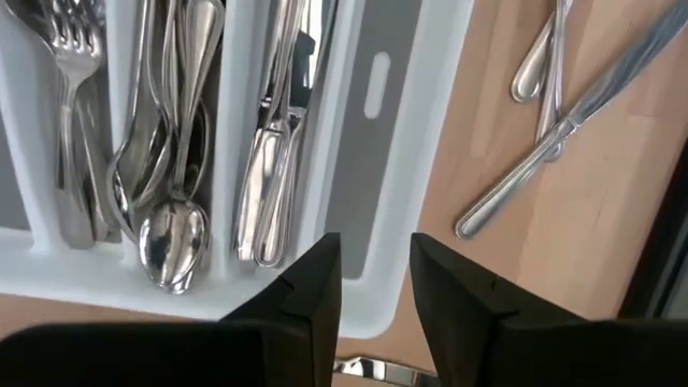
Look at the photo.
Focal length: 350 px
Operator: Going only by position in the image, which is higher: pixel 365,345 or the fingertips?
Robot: the fingertips
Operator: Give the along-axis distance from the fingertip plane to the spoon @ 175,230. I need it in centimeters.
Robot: ~10.1 centimeters
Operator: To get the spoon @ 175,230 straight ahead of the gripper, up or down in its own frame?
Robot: down
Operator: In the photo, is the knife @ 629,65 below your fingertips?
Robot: no
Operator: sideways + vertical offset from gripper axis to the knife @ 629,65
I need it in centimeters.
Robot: right 18.4 centimeters; up 5.5 centimeters
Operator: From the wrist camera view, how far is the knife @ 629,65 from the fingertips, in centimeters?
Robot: ~24.7 centimeters
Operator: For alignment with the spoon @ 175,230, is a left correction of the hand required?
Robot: yes
